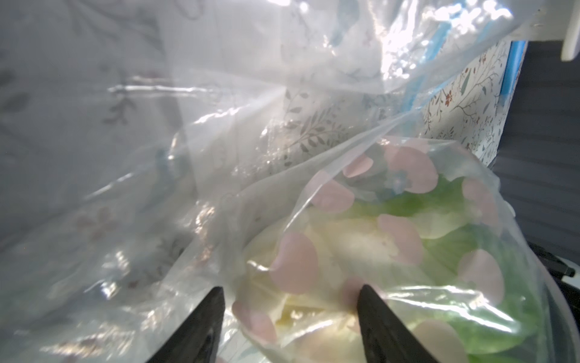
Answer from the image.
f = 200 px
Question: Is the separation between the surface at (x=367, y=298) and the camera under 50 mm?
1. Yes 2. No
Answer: 2. No

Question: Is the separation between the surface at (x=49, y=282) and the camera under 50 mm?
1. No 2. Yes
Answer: 1. No

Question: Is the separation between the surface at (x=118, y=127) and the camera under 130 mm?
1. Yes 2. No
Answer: 1. Yes

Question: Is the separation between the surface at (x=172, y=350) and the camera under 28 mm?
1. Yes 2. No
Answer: 2. No

